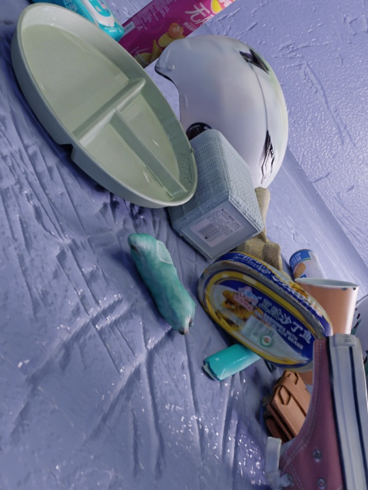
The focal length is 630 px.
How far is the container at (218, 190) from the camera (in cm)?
71.6
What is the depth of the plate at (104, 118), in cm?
60.9
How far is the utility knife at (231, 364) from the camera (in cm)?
60.4
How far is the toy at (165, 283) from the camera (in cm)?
53.0
